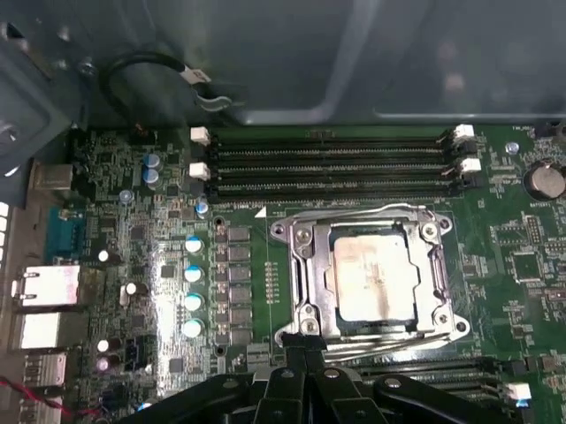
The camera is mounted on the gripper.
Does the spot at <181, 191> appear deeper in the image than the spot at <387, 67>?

yes

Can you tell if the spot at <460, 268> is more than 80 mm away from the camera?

yes

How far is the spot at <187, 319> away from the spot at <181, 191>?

69 mm

